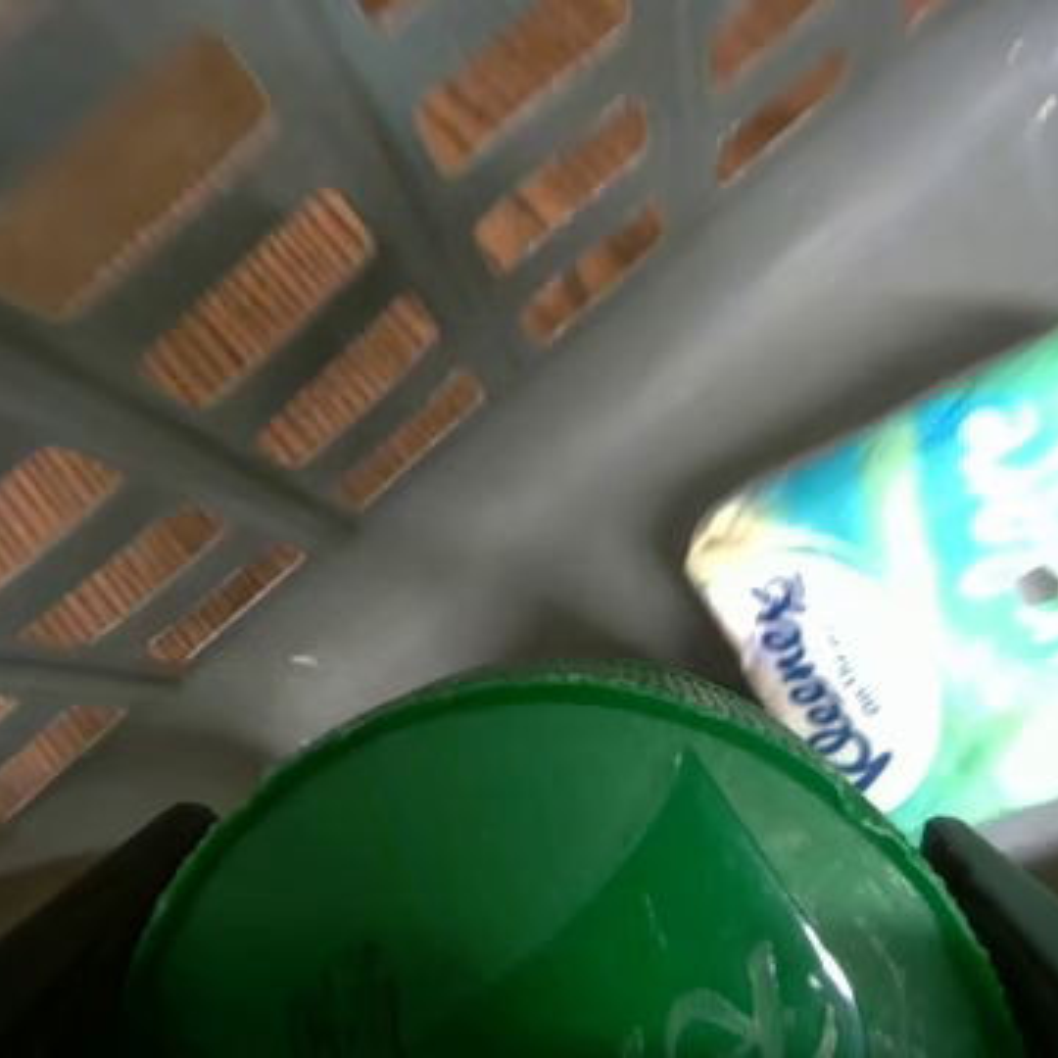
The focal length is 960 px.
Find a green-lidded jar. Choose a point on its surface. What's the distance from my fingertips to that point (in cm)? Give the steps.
Where the fingertips would meet: pixel (546, 870), depth ≈ 9.5 cm
Green-lidded jar: pixel (556, 865), depth ≈ 6.8 cm
Forward = object depth − fingertip depth = 6.8 − 9.5 = -2.7 cm
Right of the fingertips ≈ 0.1 cm
Down from the fingertips ≈ -1.0 cm
Distance = √(forward² + right² + down²) = √((-2.7)² + 0.1² + (-1.0)²) = 2.9 cm
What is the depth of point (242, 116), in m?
0.075
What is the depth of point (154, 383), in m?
0.092
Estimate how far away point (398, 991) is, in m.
0.067
